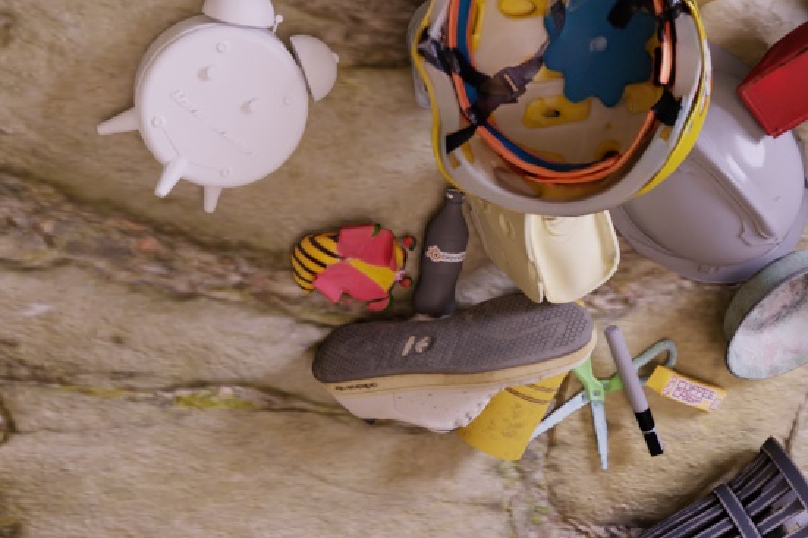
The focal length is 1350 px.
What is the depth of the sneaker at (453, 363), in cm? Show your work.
Edges: (314, 377), (594, 327)
Real size parallel to the image plane ≈ 23.4 cm
Size in the image = sqrt((594 - 314)^2 + (377 - 327)^2) = 284 px
Distance = focal length * real size / size in the image = 1350 * 23.4 / 284 = 111.2 cm
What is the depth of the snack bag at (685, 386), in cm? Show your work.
Edges: (649, 376), (721, 404)
Real size parallel to the image plane ≈ 7.2 cm
Size in the image = sqrt((721 - 649)^2 + (404 - 376)^2) = 77 px
Distance = focal length * real size / size in the image = 1350 * 7.2 / 77 = 126.2 cm
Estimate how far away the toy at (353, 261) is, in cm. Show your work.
Edges: (290, 253), (411, 252)
Real size parallel to the image plane ≈ 9.9 cm
Size in the image = sqrt((411 - 290)^2 + (253 - 252)^2) = 121 px
Distance = focal length * real size / size in the image = 1350 * 9.9 / 121 = 110.5 cm
